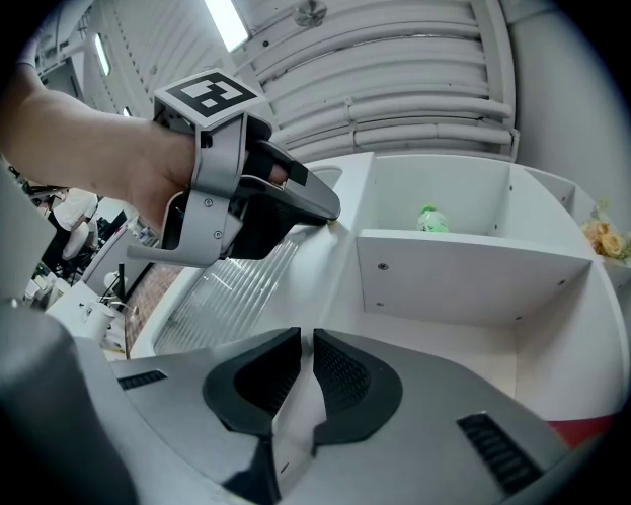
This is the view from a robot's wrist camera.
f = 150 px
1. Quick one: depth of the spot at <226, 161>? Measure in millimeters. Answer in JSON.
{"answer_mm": 77}
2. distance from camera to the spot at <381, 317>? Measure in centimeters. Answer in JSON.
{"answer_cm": 31.4}
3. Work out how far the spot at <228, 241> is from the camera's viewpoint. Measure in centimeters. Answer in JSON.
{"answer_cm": 9.7}
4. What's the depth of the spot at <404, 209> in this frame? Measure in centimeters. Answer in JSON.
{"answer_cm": 42.4}
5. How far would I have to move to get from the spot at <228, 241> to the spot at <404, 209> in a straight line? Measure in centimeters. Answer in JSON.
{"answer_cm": 48.2}
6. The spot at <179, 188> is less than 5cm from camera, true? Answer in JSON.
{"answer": false}
